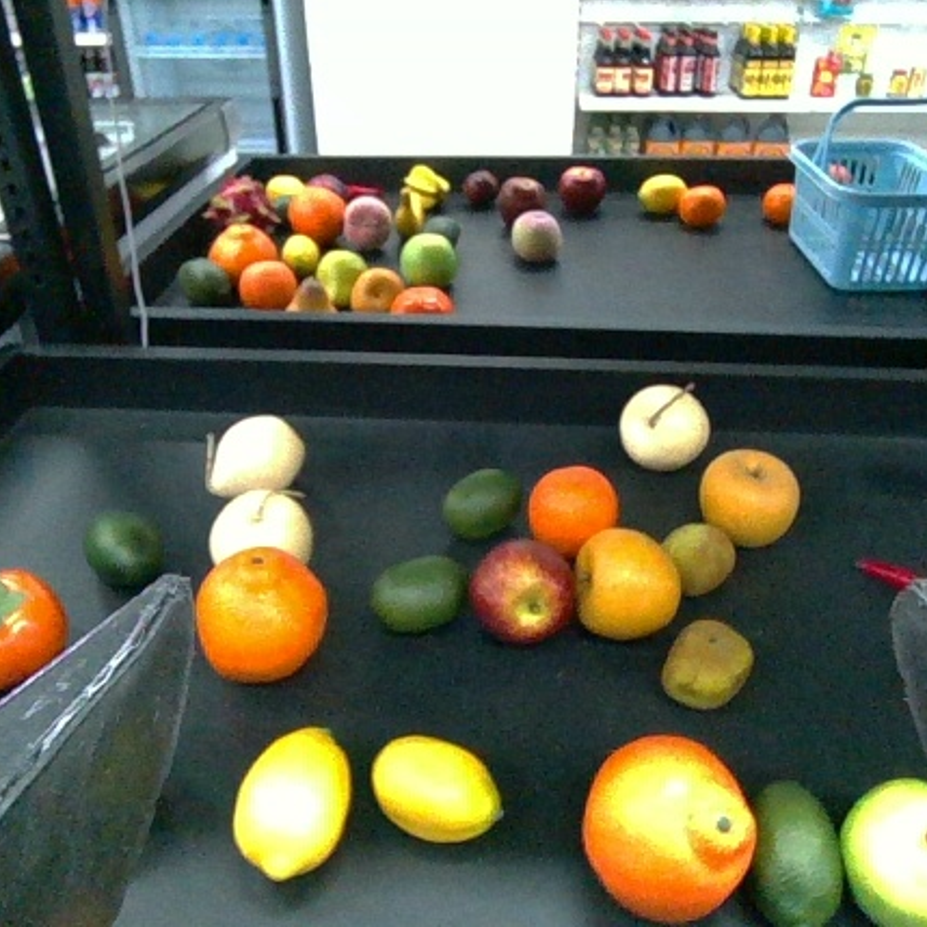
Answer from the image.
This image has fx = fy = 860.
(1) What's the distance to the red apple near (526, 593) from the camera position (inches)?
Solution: 24.9 in
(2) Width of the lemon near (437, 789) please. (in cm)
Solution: 7.8 cm
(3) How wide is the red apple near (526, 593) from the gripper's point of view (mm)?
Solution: 78 mm
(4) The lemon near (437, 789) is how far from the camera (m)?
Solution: 0.514 m
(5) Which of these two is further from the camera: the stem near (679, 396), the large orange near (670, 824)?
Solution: the stem
